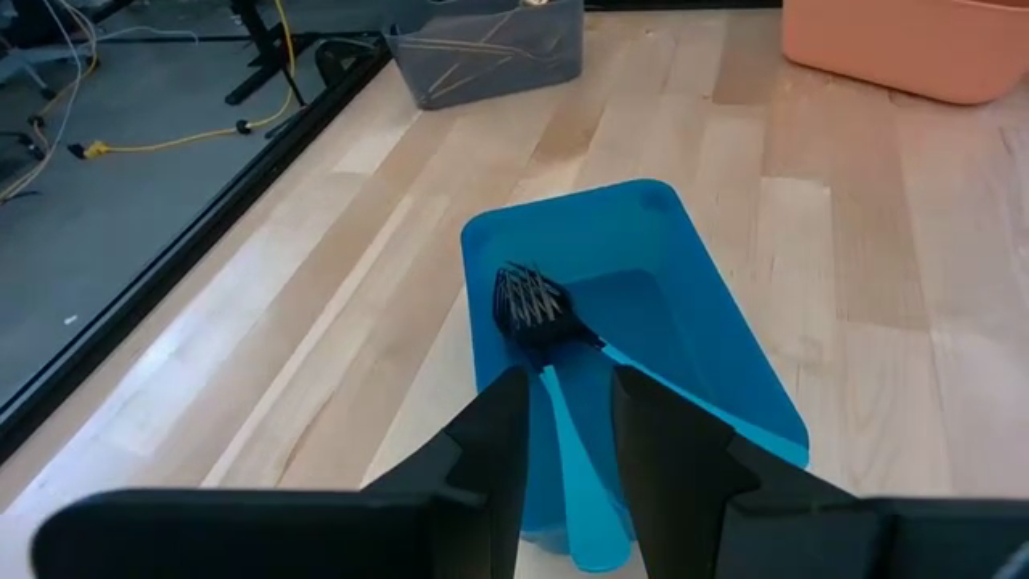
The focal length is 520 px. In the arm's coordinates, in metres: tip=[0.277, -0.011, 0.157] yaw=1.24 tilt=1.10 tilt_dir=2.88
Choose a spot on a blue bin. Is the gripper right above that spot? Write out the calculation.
Blue bin: pixel (676, 322)
Where the gripper would land: below the image
Error right in the image: about 0.065 m
Error up in the image: about 0.145 m
Image right, in the arm's axes = (cos(yaw), sin(yaw)) = (cos(1.24), sin(1.24)) = (0.325, 0.946)
Image up, in the arm's axes = (-sin(yaw), cos(yaw)) = (-0.946, 0.325)
Move = error right * image right + error up * image up = 0.065 * (0.325, 0.946) + 0.145 * (-0.946, 0.325) = (-0.116, 0.109) m
Target = tip + move = (0.277, -0.011) + (-0.116, 0.109) = (0.161, 0.098) m
Length of the move = sqrt((-0.116)^2 + 0.109^2) = 0.159 m
Lined up (within 0.02 m)? 0.159 >= 0.02, so no
